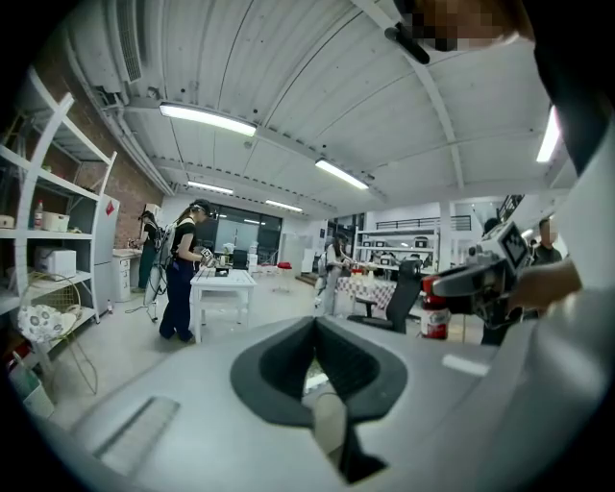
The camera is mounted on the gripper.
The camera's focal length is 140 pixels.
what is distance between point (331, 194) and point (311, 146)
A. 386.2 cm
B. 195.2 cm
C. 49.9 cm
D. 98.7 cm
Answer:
B
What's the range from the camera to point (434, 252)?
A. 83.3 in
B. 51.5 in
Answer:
A
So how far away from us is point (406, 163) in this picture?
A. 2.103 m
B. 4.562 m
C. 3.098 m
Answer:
A
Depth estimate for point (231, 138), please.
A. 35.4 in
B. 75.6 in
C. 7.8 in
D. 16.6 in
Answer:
B
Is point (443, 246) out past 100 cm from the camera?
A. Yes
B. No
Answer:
A
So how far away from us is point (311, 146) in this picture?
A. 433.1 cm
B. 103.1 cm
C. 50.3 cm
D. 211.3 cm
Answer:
D
